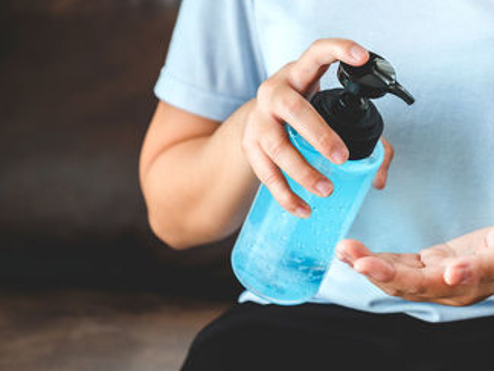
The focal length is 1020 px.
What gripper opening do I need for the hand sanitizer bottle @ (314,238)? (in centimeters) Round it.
Something like 6 cm.
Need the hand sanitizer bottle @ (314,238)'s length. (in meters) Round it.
Estimated 0.20 m.
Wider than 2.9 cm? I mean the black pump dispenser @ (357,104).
yes
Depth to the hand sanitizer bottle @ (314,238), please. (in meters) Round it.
Depth: 0.77 m.
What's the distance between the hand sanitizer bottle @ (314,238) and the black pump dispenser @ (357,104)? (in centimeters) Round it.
12 cm
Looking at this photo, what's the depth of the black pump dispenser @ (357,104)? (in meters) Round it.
Roughly 0.71 m from the viewpoint.
